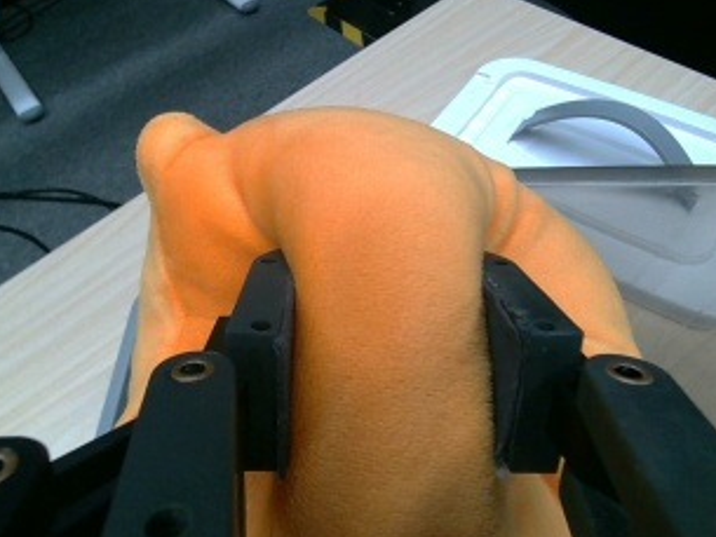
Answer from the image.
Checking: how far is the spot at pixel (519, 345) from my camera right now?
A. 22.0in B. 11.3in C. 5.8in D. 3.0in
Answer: D.
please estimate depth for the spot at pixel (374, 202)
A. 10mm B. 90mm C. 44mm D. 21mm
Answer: B.
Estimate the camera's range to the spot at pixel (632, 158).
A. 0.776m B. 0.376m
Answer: B.
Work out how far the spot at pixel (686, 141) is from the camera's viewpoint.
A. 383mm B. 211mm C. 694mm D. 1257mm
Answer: A.
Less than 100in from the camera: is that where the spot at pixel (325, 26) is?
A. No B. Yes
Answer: B.
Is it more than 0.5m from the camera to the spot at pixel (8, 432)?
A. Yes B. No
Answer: B.
